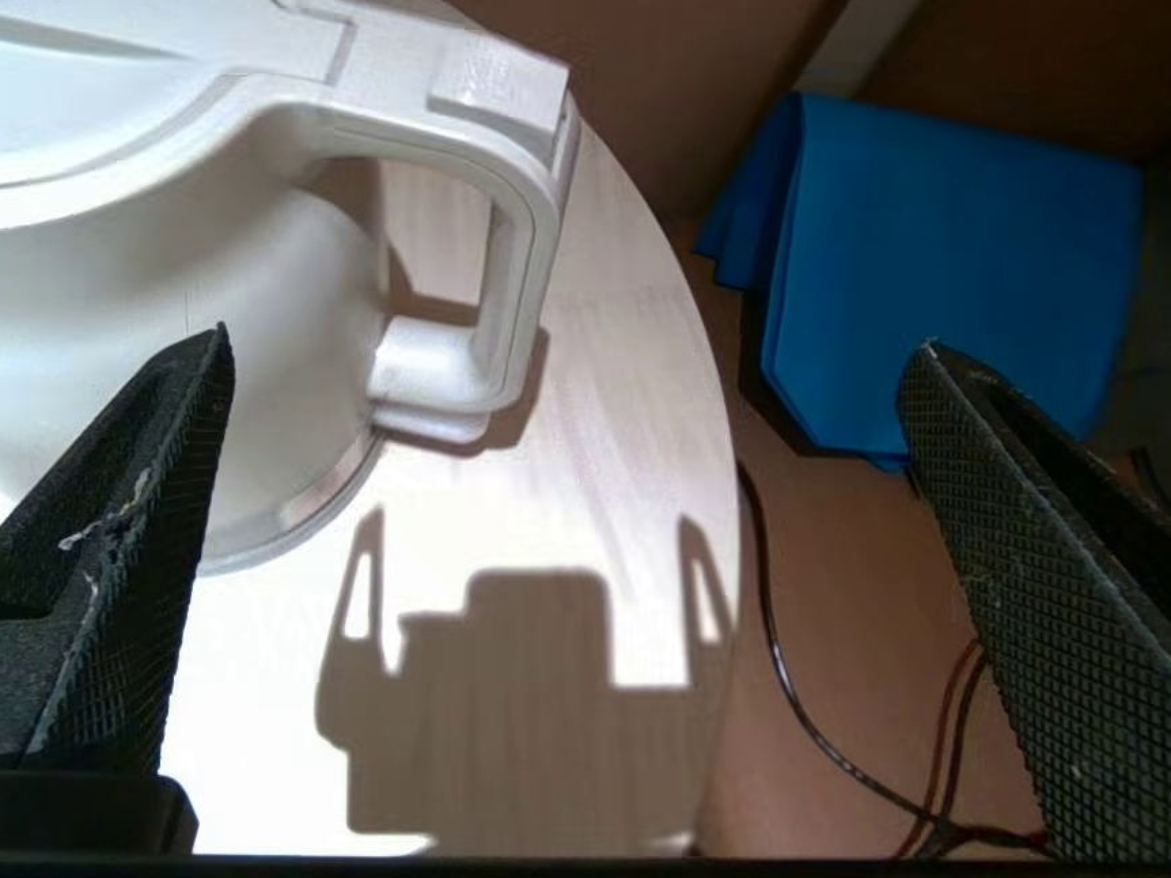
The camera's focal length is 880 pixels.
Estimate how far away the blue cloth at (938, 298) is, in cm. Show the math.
Physical size ≈ 32.1 cm
Opposite edges: (696, 247), (1121, 338)
Size in pixels = sqrt((1121 - 696)^2 + (338 - 247)^2) = 435 px
Distance from the camera = focal length * physical size / size in pixels = 880 * 32.1 / 435 = 64.9 cm
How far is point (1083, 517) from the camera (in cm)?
8.9
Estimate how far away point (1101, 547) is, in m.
0.082
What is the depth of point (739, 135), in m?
0.731
